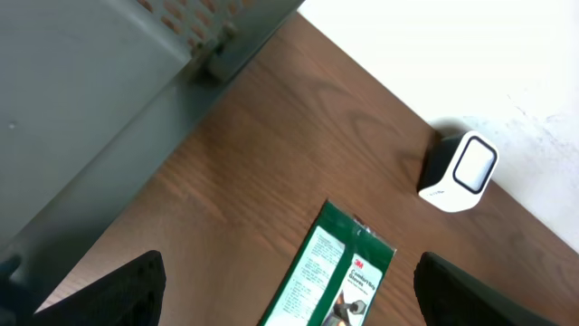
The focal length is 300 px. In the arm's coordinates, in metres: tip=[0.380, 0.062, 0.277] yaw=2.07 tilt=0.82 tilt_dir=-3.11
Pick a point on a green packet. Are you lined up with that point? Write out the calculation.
Green packet: pixel (332, 280)
Going straight down, the gripper lands at: (183, 247)
Gap right in the picture ≈ 0.198 m
Gap up in the picture ≈ -0.042 m
Picture right, in the arm's axes = (cos(yaw), sin(yaw)) = (cos(2.07), sin(2.07)) = (-0.479, 0.878)
Picture up, in the arm's axes = (-sin(yaw), cos(yaw)) = (-0.878, -0.479)
Move = gap right * picture right + gap up * picture up = 0.198 * (-0.479, 0.878) + (-0.042) * (-0.878, -0.479) = (-0.058, 0.194) m
New position = tip + move = (0.380, 0.062) + (-0.058, 0.194) = (0.322, 0.256) m
Length of the move = sqrt((-0.058)^2 + 0.194^2) = 0.202 m
Lined up (within 0.02 m)? 0.202 >= 0.02, so no
